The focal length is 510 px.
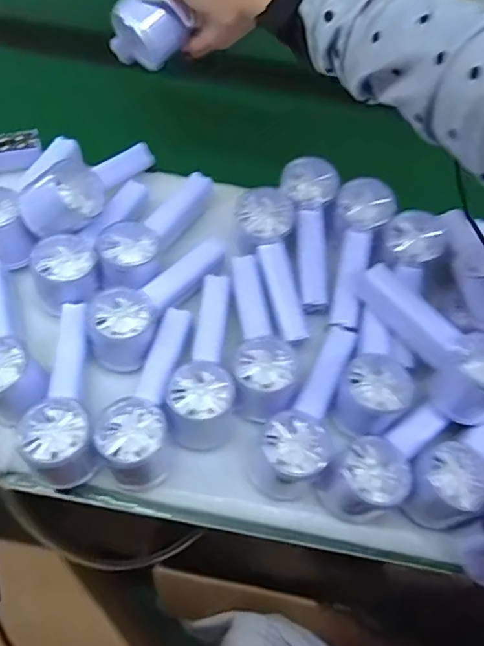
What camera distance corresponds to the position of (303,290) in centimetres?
47.7

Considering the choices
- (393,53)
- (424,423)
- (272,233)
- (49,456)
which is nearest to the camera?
(393,53)

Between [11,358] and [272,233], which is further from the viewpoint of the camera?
[272,233]

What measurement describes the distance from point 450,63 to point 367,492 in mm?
291

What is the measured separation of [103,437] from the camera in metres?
0.393

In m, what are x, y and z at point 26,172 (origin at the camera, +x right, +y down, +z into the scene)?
(-0.222, -0.155, 0.529)

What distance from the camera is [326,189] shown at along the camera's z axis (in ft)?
1.641

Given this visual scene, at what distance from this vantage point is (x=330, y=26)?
1.018ft

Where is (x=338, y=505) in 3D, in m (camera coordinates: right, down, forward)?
(0.080, 0.151, 0.426)

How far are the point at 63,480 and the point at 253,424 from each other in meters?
0.164

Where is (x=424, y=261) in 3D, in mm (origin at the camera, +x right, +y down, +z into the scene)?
(170, -58, 479)

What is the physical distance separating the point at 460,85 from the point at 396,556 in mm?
350

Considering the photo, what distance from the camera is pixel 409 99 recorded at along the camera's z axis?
0.955 ft

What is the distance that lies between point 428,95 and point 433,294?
0.229 metres

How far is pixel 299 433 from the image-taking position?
41.8cm

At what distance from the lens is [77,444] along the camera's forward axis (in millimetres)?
398

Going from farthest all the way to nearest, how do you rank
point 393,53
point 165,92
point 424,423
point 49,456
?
1. point 165,92
2. point 424,423
3. point 49,456
4. point 393,53

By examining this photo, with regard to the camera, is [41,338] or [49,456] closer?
[49,456]

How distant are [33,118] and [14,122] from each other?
0.98 inches

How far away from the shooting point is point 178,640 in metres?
0.851

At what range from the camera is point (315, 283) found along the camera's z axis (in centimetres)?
48.1

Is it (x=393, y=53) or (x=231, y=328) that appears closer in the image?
(x=393, y=53)
